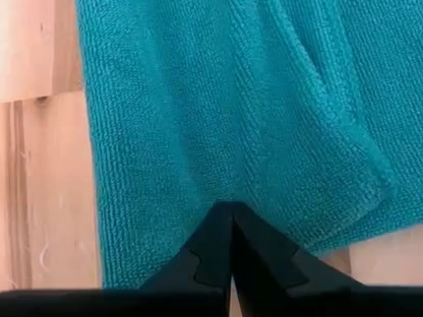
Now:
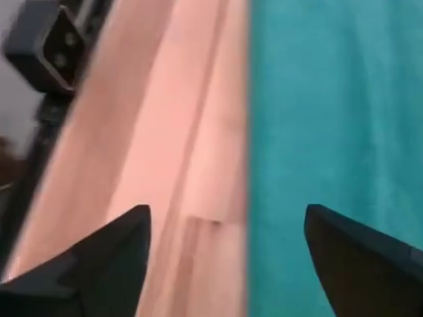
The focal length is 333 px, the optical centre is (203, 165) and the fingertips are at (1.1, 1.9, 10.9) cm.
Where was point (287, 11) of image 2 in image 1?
out of view
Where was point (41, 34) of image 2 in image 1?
out of view
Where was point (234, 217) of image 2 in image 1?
[64, 85]
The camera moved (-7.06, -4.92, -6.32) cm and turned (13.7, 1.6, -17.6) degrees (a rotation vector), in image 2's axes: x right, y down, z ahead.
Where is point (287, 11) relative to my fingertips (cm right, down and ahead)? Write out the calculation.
Same point in image 1: out of view, so can't triangulate
Estimated depth ≈ 25.9 cm
Right of the camera = (x - centre x) · depth / focal length = (287 - 203) · 25.9 / 333 = 6.5 cm
Down from the camera = (y - centre y) · depth / focal length = (11 - 165) · 25.9 / 333 = -12.0 cm
From the fingertips = (right, down, depth) - fingertips = (6.5, -12.0, 25.9) - (1.1, 1.9, 10.9) = (5.4, -13.9, 15.0) cm
Would the fingertips close on that exact spot? no
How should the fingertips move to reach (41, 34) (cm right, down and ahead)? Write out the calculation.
Same point in image 1: out of view, so can't triangulate
Estimated depth ≈ 19.8 cm
Right of the camera ≈ -9.8 cm
Down from the camera ≈ -7.9 cm
From the fingertips = (right, down, depth) - fingertips = (-9.8, -7.9, 19.8) - (1.1, 1.9, 10.9) = (-10.9, -9.8, 8.9) cm
Would the fingertips close on that exact spot? no
